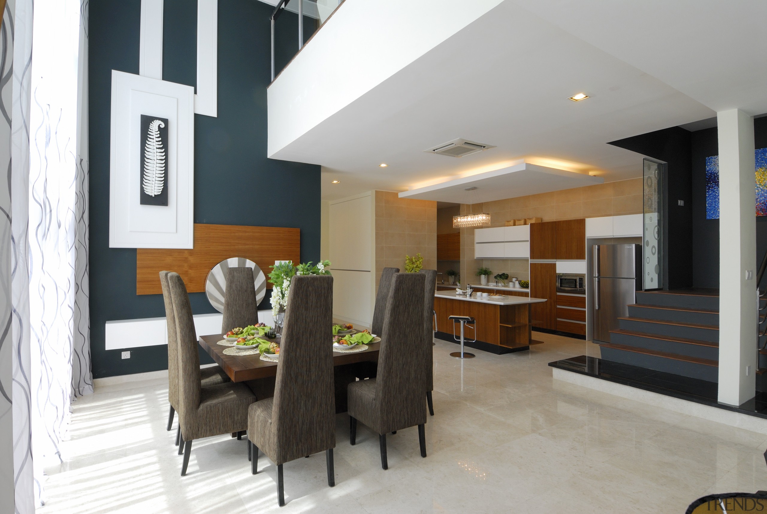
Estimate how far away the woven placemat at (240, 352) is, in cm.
277.1
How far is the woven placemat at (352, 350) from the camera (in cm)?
284.8
